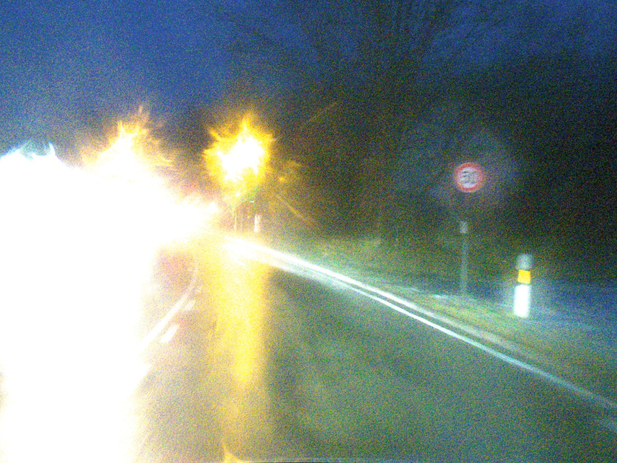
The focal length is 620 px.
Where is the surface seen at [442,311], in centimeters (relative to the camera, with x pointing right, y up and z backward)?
(231, -131, -1081)

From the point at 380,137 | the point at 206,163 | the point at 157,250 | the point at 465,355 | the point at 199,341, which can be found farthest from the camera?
the point at 206,163

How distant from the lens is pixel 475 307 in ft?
34.3

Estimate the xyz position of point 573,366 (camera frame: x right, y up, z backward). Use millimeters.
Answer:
(2889, -1403, -6852)

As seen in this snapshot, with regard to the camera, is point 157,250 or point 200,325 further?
point 157,250

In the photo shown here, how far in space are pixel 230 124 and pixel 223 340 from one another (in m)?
18.5

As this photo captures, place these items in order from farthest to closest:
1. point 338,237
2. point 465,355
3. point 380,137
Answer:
point 338,237
point 380,137
point 465,355

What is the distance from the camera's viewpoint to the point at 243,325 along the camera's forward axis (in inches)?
381

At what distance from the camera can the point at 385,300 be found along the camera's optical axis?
42.0ft

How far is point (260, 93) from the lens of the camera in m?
23.8

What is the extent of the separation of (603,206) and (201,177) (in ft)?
170

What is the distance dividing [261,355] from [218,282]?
30.6 feet

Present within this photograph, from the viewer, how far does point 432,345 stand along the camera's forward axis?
26.3ft

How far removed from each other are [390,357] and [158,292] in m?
8.05

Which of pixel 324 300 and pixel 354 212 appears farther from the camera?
pixel 354 212

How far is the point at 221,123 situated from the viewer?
25899 mm

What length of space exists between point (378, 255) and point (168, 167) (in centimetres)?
3415

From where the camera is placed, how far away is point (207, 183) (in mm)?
70594

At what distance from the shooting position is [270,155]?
137 feet

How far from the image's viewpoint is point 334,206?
29.2 meters

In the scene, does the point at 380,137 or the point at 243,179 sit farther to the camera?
the point at 243,179

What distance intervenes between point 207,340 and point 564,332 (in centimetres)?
462

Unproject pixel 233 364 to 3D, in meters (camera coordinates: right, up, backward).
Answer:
(-0.84, -1.42, -7.00)
